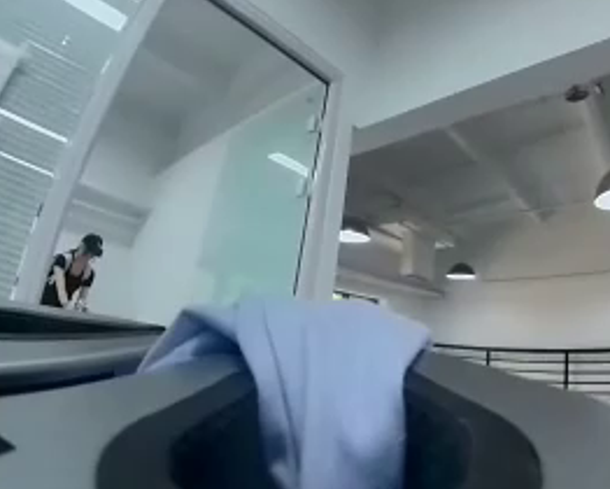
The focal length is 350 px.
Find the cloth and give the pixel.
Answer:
[310, 441]

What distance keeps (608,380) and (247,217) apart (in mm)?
6452

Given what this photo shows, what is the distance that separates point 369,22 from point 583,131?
3.315m

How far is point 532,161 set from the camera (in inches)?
162.32

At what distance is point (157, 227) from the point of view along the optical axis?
1.158 metres

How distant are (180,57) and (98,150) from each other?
0.477 metres

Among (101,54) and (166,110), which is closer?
(101,54)

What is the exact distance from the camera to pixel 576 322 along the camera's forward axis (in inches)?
197.40

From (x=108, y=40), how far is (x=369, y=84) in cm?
128.6

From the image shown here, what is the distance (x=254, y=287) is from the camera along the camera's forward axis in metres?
1.398

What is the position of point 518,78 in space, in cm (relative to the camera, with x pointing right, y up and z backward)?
(82.8, 61.8, -110.8)

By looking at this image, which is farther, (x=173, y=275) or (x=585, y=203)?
(x=585, y=203)

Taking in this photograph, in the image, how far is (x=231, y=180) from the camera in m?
1.344

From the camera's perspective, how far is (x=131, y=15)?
1000 millimetres

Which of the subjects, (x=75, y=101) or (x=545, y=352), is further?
(x=545, y=352)

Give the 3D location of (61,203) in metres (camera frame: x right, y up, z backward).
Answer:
(-0.677, 0.085, -0.891)

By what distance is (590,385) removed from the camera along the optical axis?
15.485 feet

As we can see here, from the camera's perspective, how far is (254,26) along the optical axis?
1.333 m
